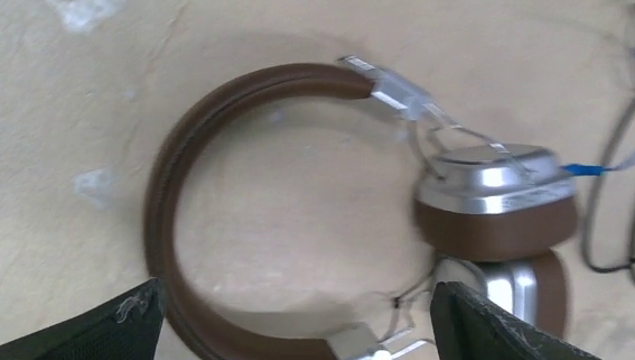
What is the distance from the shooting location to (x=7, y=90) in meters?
0.189

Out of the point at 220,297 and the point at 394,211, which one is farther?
the point at 394,211

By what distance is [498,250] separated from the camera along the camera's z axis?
0.217m

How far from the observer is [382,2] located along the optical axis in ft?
0.805

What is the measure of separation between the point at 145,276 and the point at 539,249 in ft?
0.601

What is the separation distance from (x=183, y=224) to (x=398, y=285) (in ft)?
0.422

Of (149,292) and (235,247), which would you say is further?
(235,247)

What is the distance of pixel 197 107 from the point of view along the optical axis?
0.660 ft

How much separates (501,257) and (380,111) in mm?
96

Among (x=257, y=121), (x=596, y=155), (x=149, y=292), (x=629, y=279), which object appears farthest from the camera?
(x=629, y=279)

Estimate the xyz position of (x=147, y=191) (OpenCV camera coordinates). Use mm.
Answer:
(-75, 5, 215)

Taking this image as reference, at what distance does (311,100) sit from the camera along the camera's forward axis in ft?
0.784

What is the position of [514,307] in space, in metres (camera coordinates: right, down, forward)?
(0.096, 0.062, 0.228)

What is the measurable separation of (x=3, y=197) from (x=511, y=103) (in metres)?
0.266

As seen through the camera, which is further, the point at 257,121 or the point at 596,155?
the point at 596,155

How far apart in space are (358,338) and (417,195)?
84 mm

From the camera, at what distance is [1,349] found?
9.0 cm

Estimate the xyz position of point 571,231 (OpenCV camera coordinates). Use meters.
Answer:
(0.125, 0.025, 0.229)

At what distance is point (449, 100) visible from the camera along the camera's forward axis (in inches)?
10.68

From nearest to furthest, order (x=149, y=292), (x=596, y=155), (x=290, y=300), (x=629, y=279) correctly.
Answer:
(x=149, y=292) → (x=290, y=300) → (x=596, y=155) → (x=629, y=279)

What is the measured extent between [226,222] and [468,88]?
0.508 ft

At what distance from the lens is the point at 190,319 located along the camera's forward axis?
0.214m

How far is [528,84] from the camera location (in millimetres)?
293
